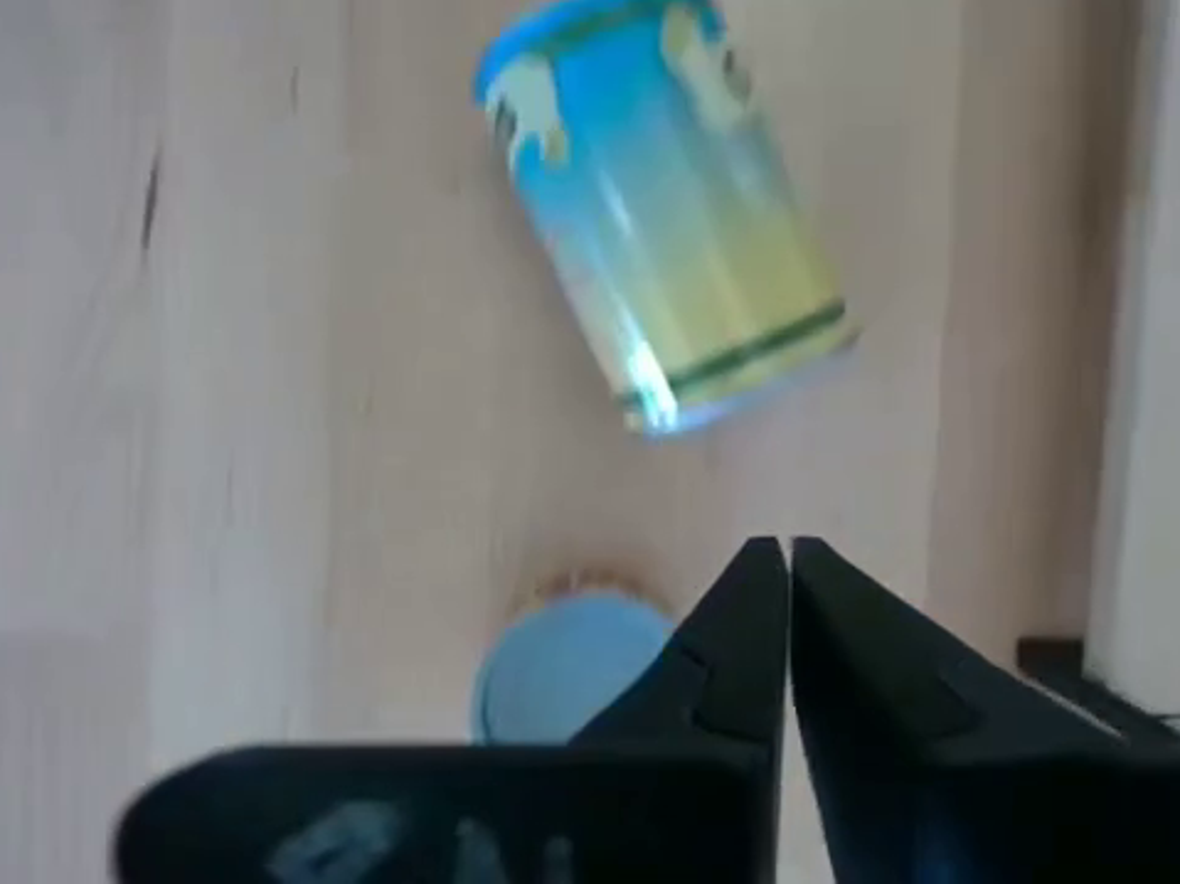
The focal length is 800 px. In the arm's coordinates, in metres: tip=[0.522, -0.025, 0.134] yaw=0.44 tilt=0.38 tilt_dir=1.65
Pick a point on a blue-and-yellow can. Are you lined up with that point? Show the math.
Blue-and-yellow can: at (658, 220)
Going straight down, the gripper lands at: (668, 492)
Error right in the picture ≈ -0.010 m
Error up in the picture ≈ 0.066 m
Picture right, in the arm's axes = (cos(yaw), sin(yaw)) = (cos(0.44), sin(0.44)) = (0.905, 0.426)
Picture up, in the arm's axes = (-sin(yaw), cos(yaw)) = (-0.426, 0.905)
Move = error right × picture right + error up × picture up = -0.010 × (0.905, 0.426) + 0.066 × (-0.426, 0.905) = (-0.037, 0.055) m
Goal = tip + move = (0.522, -0.025) + (-0.037, 0.055) = (0.485, 0.030) m
Distance to move = √((-0.037)² + 0.055²) = 0.066 m
Lined up (within 0.02 m)? 0.066 ≥ 0.02, so no
